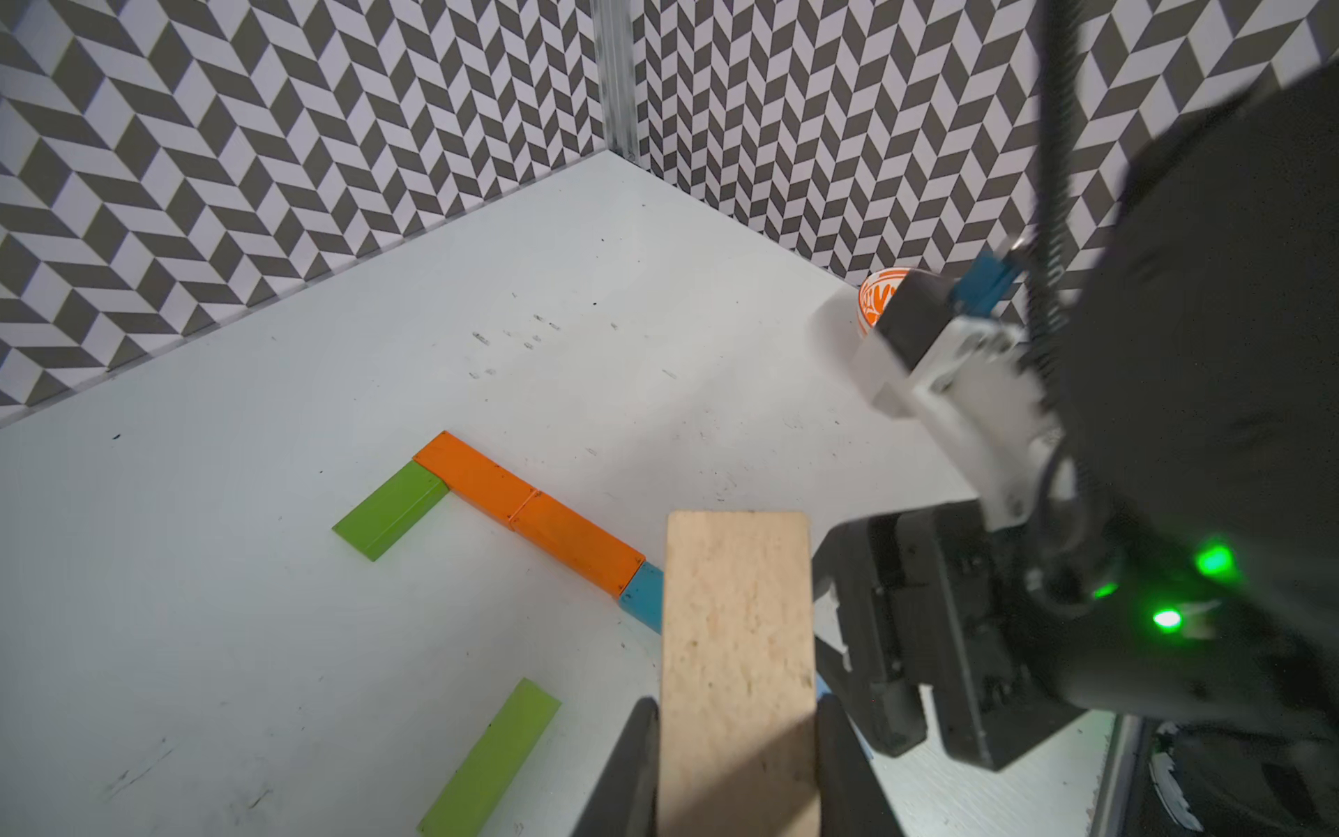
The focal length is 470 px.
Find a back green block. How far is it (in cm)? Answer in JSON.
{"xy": [411, 492], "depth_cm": 31.2}
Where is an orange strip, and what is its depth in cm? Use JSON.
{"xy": [471, 475], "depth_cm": 32.2}
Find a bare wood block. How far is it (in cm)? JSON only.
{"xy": [736, 681], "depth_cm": 8.7}
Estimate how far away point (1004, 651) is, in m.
0.133
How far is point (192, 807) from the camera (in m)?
0.229
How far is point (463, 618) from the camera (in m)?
0.285
